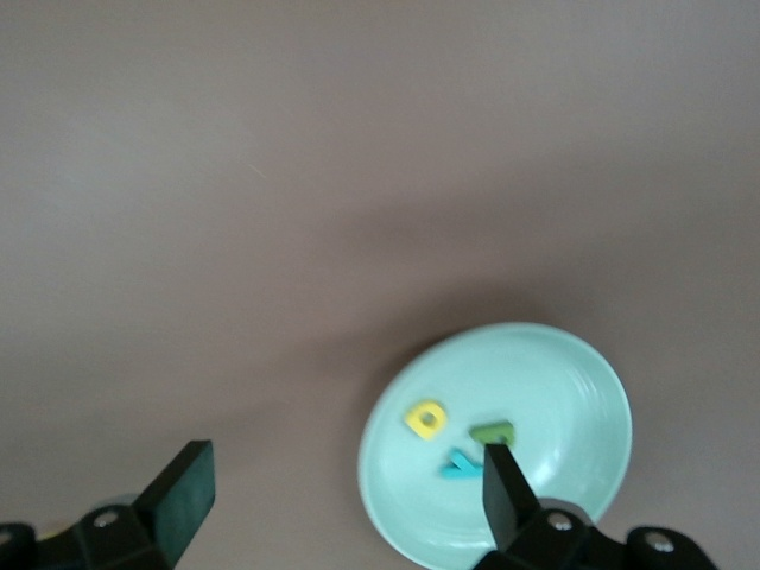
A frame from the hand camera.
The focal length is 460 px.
Moving straight along its axis, the tool tip reaches the level of the blue plate at pixel (524, 385) after 16.2 centimetres.
Relative to the end effector, the blue plate at pixel (524, 385) falls on the right.
